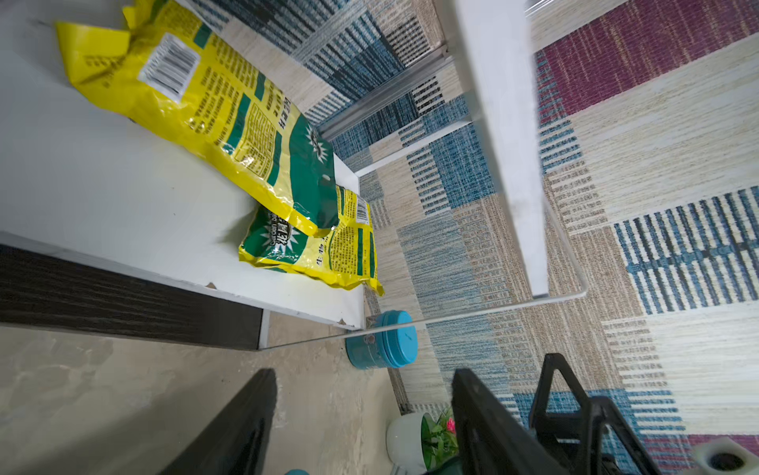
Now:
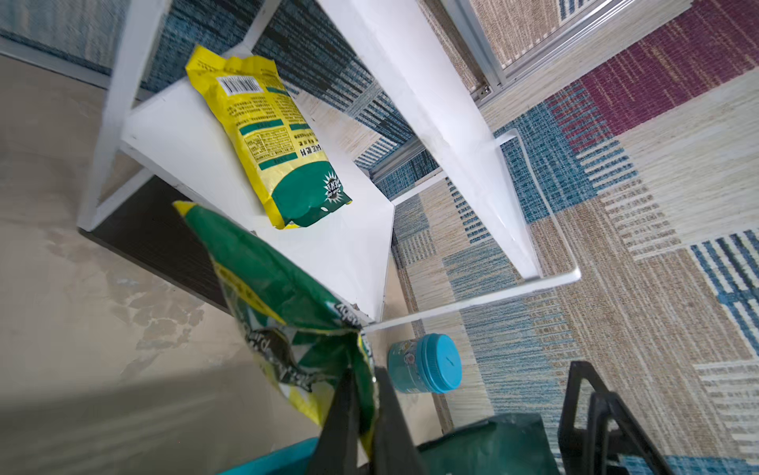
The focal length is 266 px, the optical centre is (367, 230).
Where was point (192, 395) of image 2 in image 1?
[110, 457]
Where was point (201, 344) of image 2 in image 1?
[115, 386]
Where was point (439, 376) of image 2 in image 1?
[399, 353]
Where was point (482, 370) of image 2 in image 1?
[431, 334]
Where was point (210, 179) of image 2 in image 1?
[97, 181]
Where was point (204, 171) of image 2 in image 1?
[83, 169]
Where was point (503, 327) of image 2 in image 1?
[452, 295]
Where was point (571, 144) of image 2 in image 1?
hidden
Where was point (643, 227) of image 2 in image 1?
[580, 206]
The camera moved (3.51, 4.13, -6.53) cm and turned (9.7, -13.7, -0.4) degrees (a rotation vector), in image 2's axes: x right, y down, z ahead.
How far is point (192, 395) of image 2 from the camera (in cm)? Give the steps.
Match in image 1: (110, 457)
Lens distortion: small, but non-square pixels can throw off triangulation
Depth ≈ 29.8 cm
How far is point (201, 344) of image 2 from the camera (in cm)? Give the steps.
Match in image 1: (115, 386)
Lens distortion: small, but non-square pixels can throw off triangulation
Depth ≈ 32.2 cm
